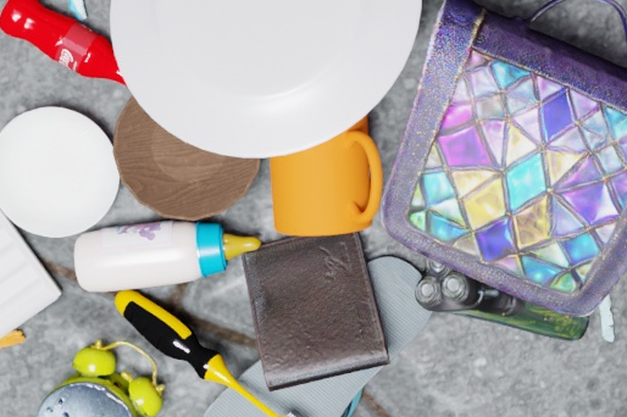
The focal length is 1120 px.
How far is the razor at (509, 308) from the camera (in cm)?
89.4
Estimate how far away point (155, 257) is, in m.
0.869
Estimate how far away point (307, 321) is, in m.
0.872
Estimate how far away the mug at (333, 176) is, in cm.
85.8
